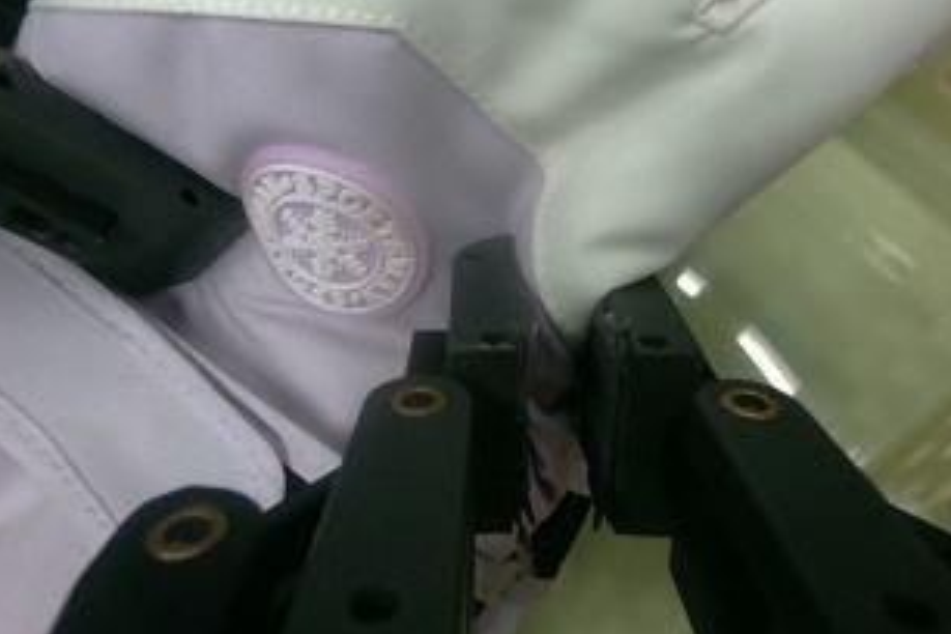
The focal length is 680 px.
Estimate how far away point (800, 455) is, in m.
0.062
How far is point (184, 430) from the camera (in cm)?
8.4
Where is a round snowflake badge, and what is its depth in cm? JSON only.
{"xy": [334, 231], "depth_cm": 8.6}
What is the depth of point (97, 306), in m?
0.087
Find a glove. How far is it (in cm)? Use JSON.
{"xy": [551, 253], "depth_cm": 8.6}
